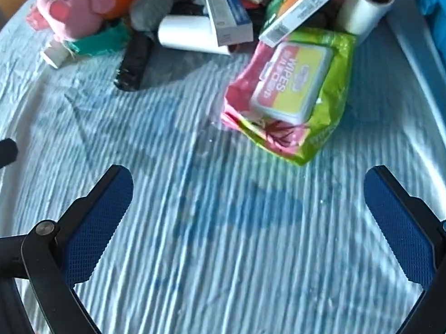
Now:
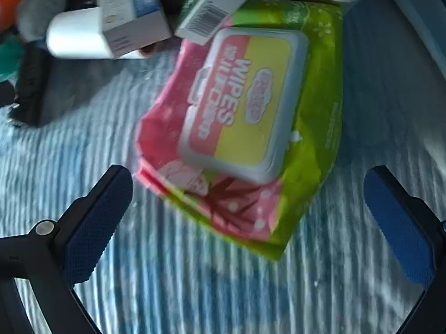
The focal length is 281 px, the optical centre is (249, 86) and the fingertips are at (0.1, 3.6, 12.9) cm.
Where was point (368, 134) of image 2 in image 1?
[365, 115]
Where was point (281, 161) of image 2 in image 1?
[309, 113]
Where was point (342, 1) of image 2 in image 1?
[354, 33]
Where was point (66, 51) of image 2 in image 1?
[170, 42]
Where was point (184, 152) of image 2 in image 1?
[253, 105]
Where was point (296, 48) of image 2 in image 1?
[325, 56]
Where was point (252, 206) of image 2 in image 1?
[290, 134]
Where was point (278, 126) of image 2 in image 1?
[309, 94]
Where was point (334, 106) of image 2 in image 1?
[343, 88]
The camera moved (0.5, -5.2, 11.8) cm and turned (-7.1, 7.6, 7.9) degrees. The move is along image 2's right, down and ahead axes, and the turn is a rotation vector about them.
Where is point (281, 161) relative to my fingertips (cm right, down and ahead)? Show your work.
Same point in image 1: (309, 113)
Lens distortion: small
Without the rotation = (309, 113) rotated by (7.1, -7.6, -7.9) degrees = (272, 72)
Parallax in y = 72 - 161 = -89 px
Pixels from centre = 72 - 86 = -14 px
Depth = (focal length * move down - pixels from centre * move ahead) / parallax = (281 * (-5.2) - (-14) * 11.8) / (-89) = (-1461.2 - (-165.2)) / (-89) = -1296 / (-89) = 14.6 cm
Right of the camera = (x - centre x) * depth / focal length = (281 - 249) * 14.6 / 281 = 1.7 cm
Down from the camera = (y - centre y) * depth / focal length = (161 - 86) * 14.6 / 281 = 3.9 cm
From the fingertips = (right, down, depth) - fingertips = (1.7, 3.9, 14.6) - (0.1, 3.6, 12.9) = (1.6, 0.3, 1.7) cm
Is that point where the fingertips would close? no
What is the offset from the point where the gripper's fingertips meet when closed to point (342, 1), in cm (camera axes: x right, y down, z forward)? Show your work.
Same point in image 1: (354, 33)
Lens distortion: too large to triangulate
Estimated depth ~ 17.7 cm
Right of the camera ~ 6.3 cm
Down from the camera ~ -5.8 cm
From the fingertips = (right, down, depth) - fingertips = (6.3, -5.8, 17.7) - (0.1, 3.6, 12.9) = (6.2, -9.4, 4.8) cm
Is that point where the fingertips would close? no
